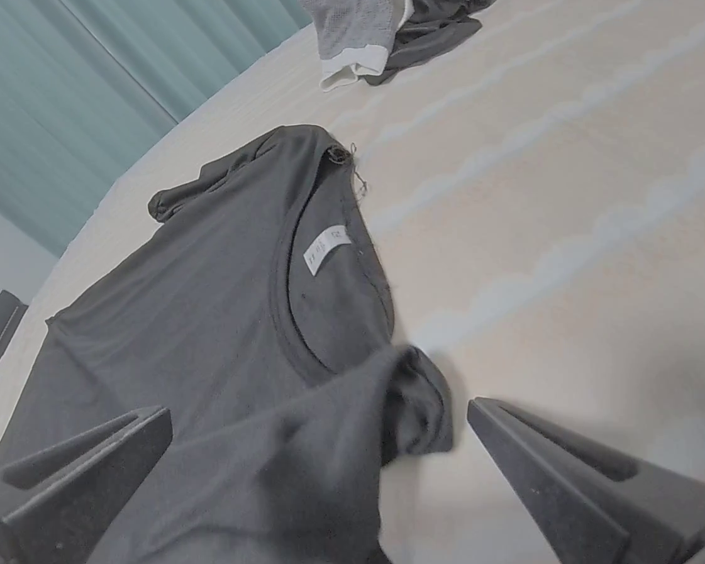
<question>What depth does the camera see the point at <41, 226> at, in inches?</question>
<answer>Roughly 67.7 in from the viewpoint.</answer>
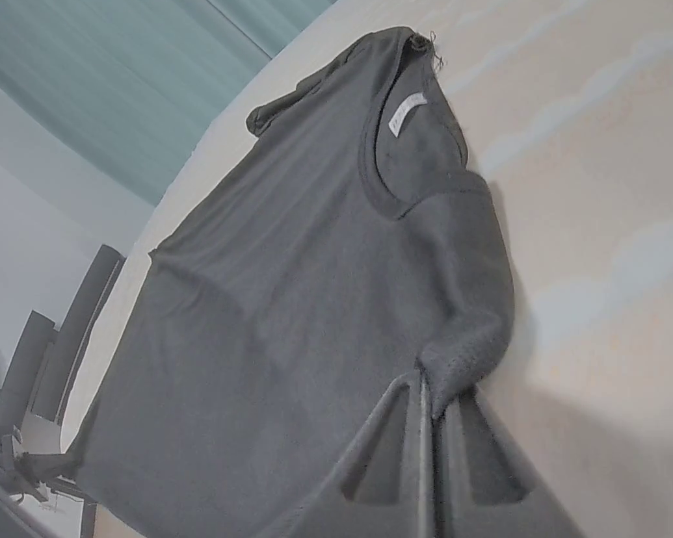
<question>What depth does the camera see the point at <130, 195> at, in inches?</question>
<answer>Roughly 96.6 in from the viewpoint.</answer>
